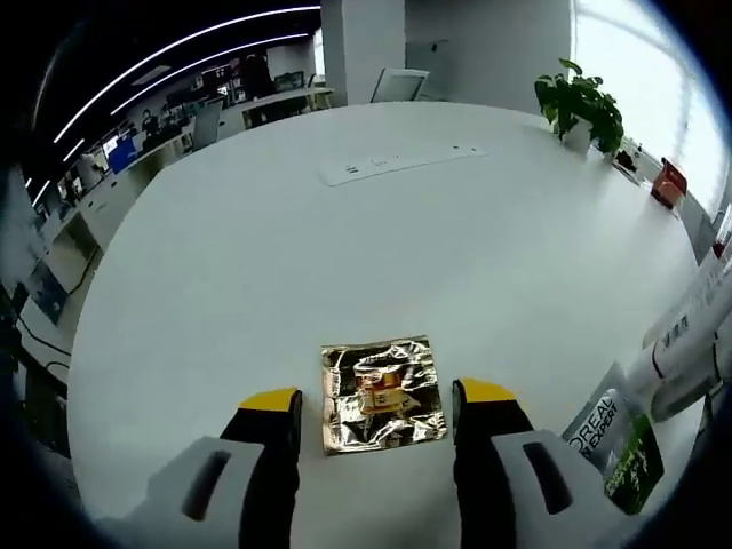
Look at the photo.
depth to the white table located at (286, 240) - 0.210m
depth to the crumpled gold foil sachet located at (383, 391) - 0.121m
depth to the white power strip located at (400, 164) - 0.311m
